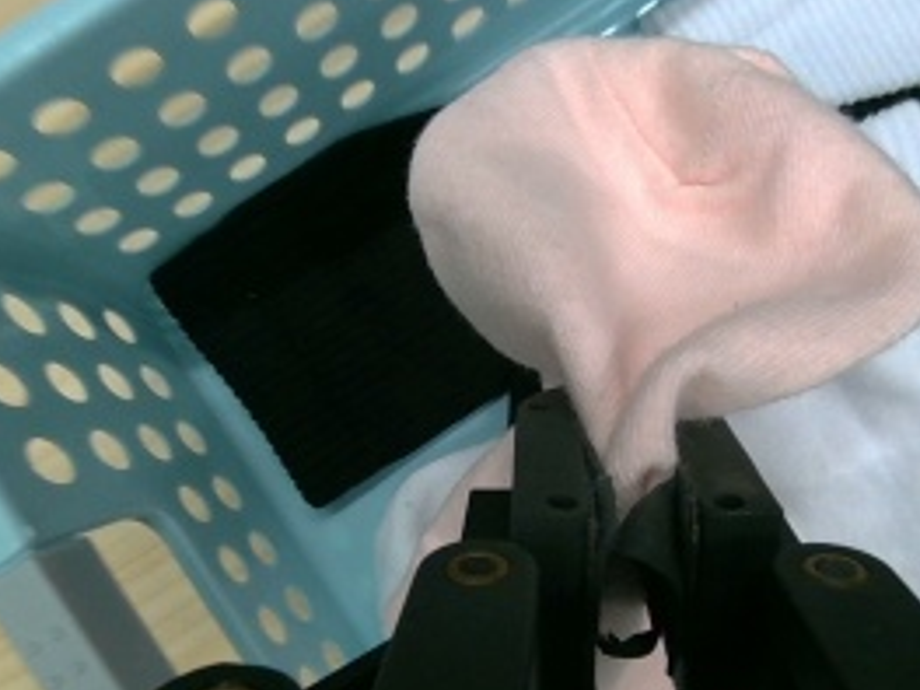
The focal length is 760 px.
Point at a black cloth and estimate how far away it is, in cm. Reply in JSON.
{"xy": [302, 295], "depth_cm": 18.6}
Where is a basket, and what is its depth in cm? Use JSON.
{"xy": [1, 204], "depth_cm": 13.6}
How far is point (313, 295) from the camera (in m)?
0.19
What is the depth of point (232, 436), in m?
0.19
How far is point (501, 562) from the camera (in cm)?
7.2
